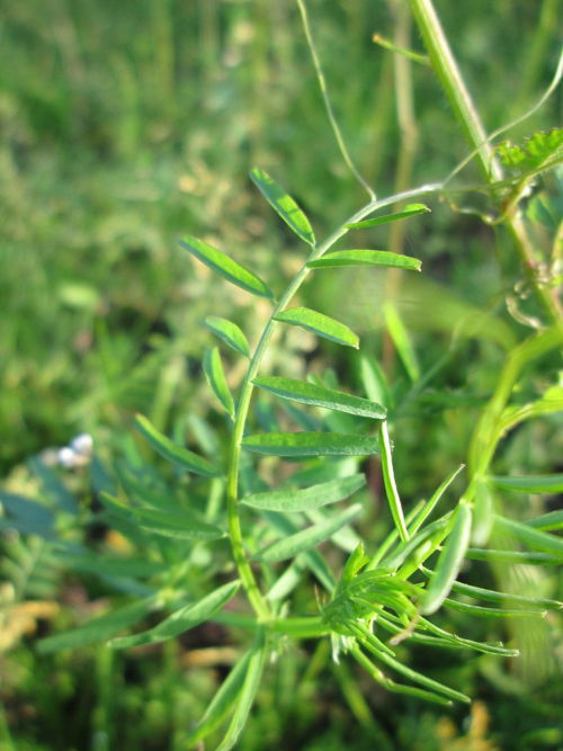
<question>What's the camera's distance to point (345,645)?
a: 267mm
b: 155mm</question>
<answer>b</answer>
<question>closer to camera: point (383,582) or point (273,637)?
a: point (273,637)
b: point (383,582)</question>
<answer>b</answer>
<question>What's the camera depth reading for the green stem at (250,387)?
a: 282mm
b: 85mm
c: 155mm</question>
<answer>c</answer>
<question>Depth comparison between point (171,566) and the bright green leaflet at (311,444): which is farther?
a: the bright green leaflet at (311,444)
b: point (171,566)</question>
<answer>b</answer>
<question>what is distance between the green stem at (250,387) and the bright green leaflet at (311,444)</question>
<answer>11mm.</answer>
